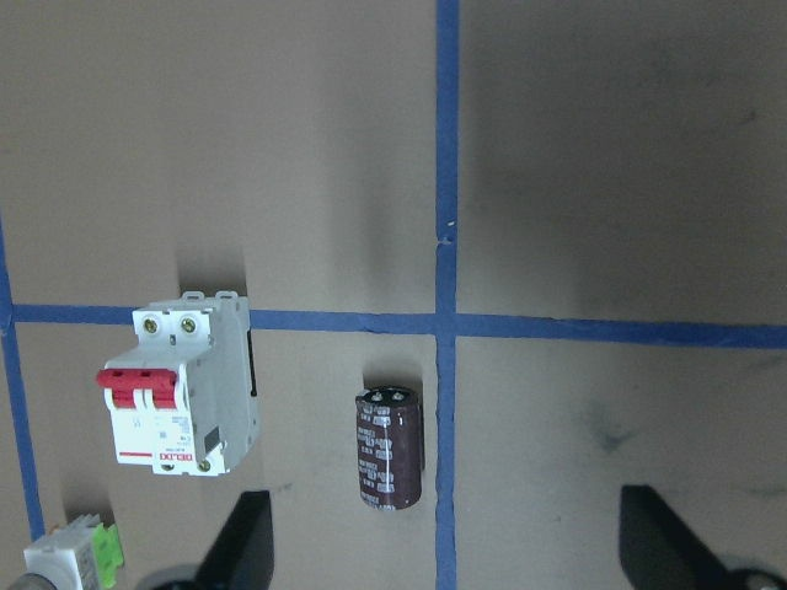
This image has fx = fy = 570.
**If someone blew on the white circuit breaker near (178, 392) from the side facing the middle of the photo, which way would it drift in the image, right or left?**
left

**For someone standing behind the camera and looking the same way, is the white circuit breaker to their left or right?**
left

